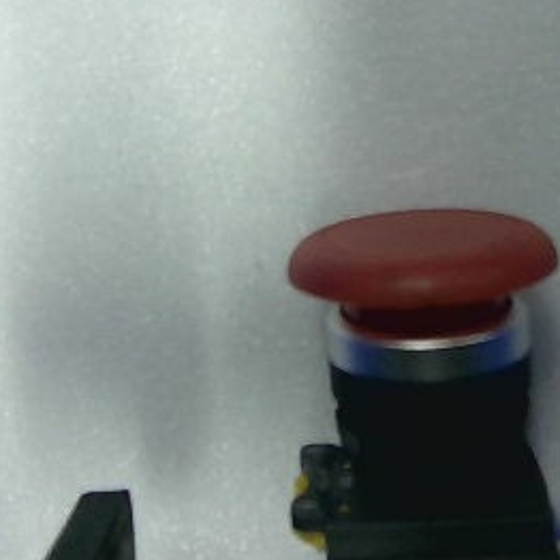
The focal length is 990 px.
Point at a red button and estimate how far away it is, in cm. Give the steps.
Location: (420, 257)
Edges: (291, 259), (556, 259)
Apparent span = 556 - 291 = 265 px
Physical span ~ 3.7 cm
Distance = focal length * physical span / apparent span = 990 * 3.7 / 265 = 13.8 cm
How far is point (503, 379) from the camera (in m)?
0.136
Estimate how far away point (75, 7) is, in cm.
16.2
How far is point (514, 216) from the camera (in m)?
0.150
